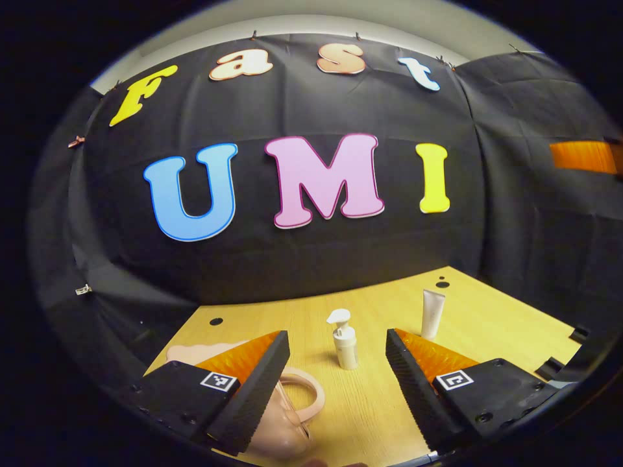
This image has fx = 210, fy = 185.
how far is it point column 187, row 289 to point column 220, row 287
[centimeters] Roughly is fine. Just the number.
17
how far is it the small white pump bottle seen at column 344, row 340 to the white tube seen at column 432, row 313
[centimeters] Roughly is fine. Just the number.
20
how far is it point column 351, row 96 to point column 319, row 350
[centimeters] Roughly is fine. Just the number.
94
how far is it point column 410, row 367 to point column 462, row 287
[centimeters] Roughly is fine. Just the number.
74
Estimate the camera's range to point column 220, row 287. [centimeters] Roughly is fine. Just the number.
73
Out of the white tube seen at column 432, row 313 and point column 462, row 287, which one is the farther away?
point column 462, row 287
